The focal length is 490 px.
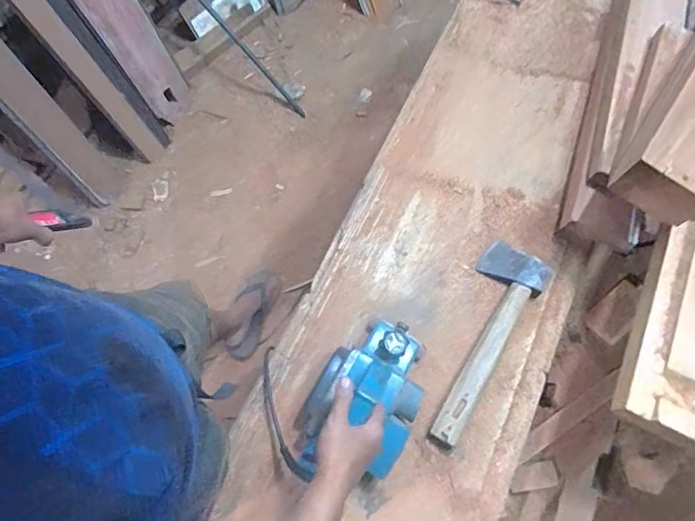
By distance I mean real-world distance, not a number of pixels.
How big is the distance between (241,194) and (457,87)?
0.839 metres

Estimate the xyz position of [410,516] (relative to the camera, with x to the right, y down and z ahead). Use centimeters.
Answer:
(9.2, 37.5, 72.4)

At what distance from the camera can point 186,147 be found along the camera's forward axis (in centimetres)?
165.9

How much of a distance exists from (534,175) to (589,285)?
0.248m

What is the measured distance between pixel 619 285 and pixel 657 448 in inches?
15.18

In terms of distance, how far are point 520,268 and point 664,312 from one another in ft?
0.720

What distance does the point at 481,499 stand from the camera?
0.740 meters

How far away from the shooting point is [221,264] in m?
1.532

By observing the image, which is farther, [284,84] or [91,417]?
[284,84]

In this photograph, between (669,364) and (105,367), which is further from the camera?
(669,364)

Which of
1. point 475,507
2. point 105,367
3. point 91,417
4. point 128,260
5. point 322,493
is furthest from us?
point 128,260

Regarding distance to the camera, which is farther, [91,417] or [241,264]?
[241,264]

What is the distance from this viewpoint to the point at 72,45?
128.7 cm

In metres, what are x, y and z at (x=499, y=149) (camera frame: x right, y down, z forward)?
(0.294, -0.216, 0.976)

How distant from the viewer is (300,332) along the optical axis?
81.4cm

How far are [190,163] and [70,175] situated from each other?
37.3cm

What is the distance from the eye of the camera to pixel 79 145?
1613 mm

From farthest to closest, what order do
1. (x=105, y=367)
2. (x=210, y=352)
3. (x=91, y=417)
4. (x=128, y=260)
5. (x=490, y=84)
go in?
(x=128, y=260) → (x=210, y=352) → (x=490, y=84) → (x=105, y=367) → (x=91, y=417)

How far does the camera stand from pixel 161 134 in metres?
1.547

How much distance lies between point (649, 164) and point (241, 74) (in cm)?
143.8

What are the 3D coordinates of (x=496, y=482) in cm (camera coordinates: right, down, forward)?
(22.4, 33.6, 75.6)

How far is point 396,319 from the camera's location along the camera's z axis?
0.836m

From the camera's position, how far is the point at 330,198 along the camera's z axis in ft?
5.332
